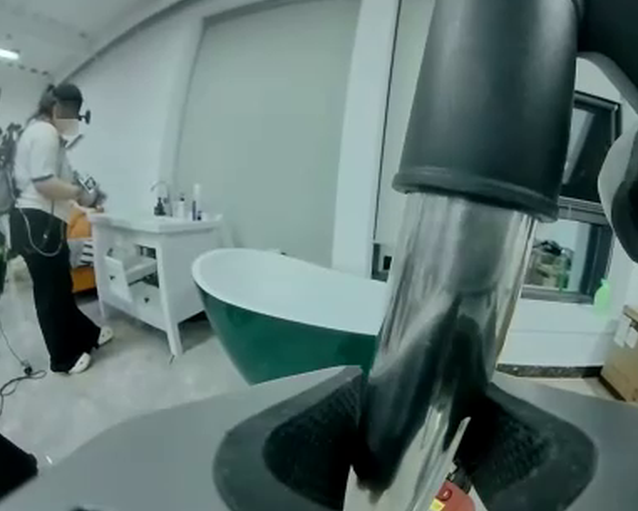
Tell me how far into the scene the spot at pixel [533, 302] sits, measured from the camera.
It's roughly 107.0 cm from the lens.

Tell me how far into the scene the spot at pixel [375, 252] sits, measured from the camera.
It's roughly 186.4 cm from the lens.

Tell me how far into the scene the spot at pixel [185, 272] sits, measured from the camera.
It's roughly 155.0 cm from the lens.

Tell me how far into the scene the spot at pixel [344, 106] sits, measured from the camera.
It's roughly 148.8 cm from the lens.

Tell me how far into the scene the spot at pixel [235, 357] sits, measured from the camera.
It's roughly 98.1 cm from the lens.

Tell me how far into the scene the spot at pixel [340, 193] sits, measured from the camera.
It's roughly 142.7 cm from the lens.

